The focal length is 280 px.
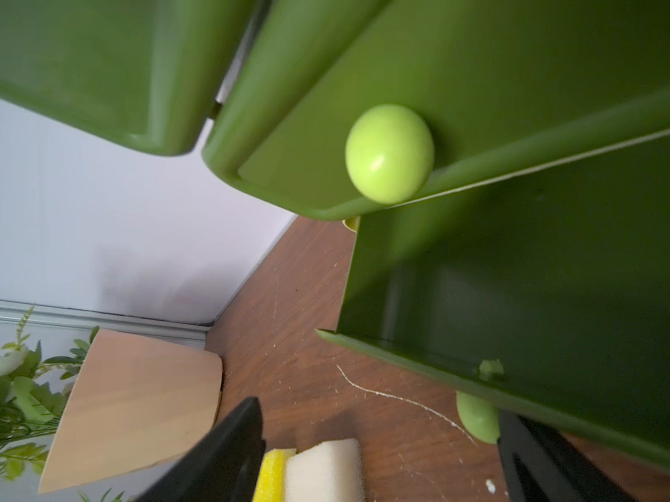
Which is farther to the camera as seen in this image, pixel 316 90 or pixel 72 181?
pixel 72 181

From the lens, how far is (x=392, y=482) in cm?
18.0

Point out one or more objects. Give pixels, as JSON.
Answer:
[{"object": "knob", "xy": [478, 416]}]

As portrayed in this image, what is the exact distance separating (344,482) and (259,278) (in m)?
0.41

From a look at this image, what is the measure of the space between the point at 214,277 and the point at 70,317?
29.6 cm

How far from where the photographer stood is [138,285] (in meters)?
0.61

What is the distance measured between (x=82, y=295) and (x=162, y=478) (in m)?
0.72

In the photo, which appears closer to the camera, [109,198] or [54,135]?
[54,135]

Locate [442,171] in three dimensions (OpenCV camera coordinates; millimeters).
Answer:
(35, -24, 88)

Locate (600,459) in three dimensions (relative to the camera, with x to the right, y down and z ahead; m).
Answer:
(0.107, 0.079, 0.101)

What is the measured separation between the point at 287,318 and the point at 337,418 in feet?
0.57

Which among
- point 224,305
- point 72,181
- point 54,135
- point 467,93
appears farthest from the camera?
point 224,305

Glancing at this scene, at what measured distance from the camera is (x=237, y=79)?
87 millimetres

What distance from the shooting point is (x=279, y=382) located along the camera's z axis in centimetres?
36.2

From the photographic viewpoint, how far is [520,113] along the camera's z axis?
6.3cm

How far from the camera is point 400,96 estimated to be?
7.0cm

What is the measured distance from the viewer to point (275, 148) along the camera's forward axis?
0.10 meters

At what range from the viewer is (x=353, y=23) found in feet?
0.19
